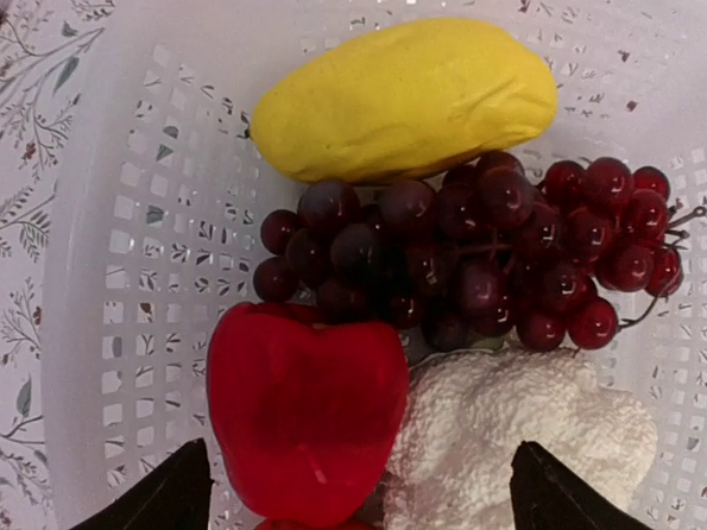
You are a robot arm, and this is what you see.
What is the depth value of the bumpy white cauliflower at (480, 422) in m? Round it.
0.12m
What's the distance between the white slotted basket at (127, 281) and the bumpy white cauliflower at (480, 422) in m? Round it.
0.12m
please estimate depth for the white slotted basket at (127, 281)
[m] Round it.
0.11m
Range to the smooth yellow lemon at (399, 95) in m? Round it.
0.12m
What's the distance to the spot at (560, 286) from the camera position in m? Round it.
0.13m
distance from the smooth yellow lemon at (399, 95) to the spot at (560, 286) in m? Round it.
0.08m
